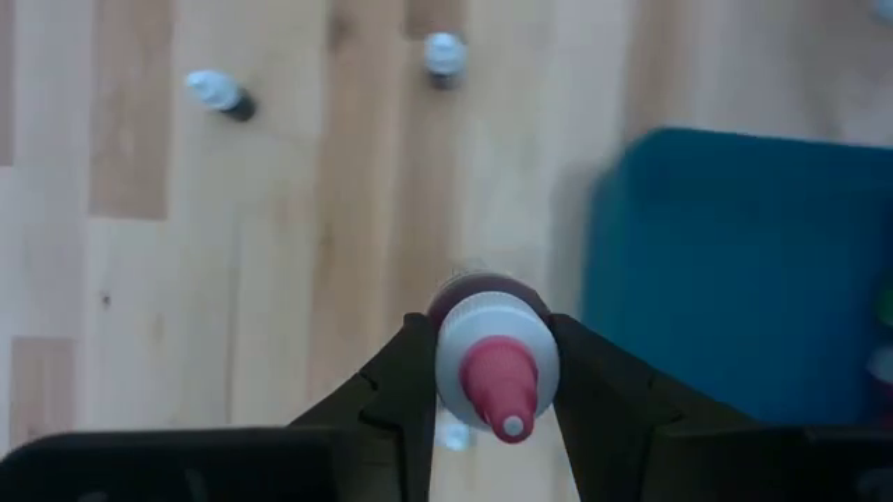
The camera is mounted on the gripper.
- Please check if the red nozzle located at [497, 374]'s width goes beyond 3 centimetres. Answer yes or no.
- No
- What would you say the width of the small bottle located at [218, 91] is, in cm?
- 1.9 centimetres
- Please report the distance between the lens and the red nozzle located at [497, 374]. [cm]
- 8.1 centimetres
